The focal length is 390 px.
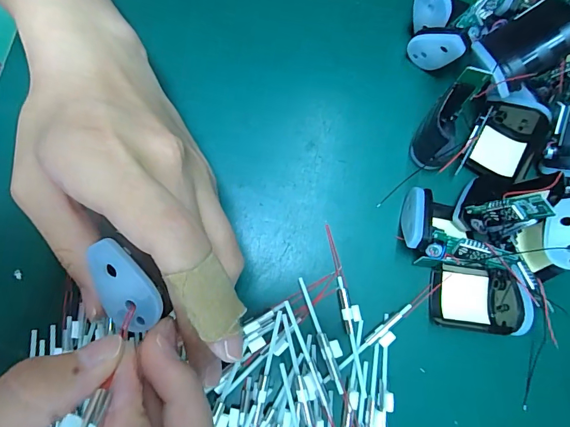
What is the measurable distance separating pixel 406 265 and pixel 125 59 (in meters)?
0.173

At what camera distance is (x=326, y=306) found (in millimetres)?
212

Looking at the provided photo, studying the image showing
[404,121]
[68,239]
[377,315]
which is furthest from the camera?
[404,121]

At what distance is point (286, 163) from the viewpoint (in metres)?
0.232

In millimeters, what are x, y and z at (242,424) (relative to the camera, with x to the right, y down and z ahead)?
(-21, 103, 192)

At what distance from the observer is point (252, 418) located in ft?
0.624

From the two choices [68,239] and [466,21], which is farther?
[466,21]

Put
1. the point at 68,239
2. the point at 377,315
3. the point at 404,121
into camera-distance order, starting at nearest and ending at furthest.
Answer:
1. the point at 68,239
2. the point at 377,315
3. the point at 404,121

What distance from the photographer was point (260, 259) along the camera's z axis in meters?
0.218

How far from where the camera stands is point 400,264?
0.217 meters

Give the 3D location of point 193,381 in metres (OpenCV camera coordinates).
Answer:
(-0.030, 0.055, 0.129)

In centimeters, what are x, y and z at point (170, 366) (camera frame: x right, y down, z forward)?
(-3.7, 5.0, 12.8)

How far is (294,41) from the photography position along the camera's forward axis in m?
0.255

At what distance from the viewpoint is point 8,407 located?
0.337ft

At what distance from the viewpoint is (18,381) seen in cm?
10.7

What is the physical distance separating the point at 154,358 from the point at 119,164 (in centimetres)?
6.4

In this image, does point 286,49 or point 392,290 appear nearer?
point 392,290

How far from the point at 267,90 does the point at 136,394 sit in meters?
0.188

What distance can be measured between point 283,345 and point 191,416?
0.081 m

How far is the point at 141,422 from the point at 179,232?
58mm

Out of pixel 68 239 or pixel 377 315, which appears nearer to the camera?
pixel 68 239

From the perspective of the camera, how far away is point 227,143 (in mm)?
241

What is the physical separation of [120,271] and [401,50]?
206 mm
